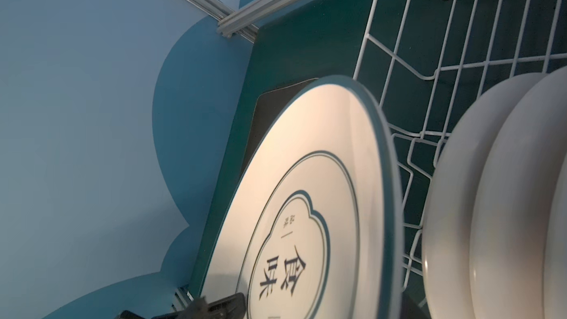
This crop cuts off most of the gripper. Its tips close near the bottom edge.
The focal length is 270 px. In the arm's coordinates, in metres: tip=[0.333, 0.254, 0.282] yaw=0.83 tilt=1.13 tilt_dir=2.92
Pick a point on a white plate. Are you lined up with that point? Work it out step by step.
White plate: pixel (511, 212)
Spot straight below the gripper: (324, 305)
Offset right in the picture ~ 0.058 m
Offset up in the picture ~ 0.036 m
Picture right, in the arm's axes = (cos(yaw), sin(yaw)) = (cos(0.83), sin(0.83)) = (0.675, 0.738)
Picture up, in the arm's axes = (-sin(yaw), cos(yaw)) = (-0.738, 0.675)
Move = offset right * picture right + offset up * picture up = 0.058 * (0.675, 0.738) + 0.036 * (-0.738, 0.675) = (0.013, 0.067) m
Goal = tip + move = (0.333, 0.254) + (0.013, 0.067) = (0.346, 0.321) m
Distance to move = sqrt(0.013**2 + 0.067**2) = 0.068 m
Lined up (within 0.02 m)? 0.068 >= 0.02, so no
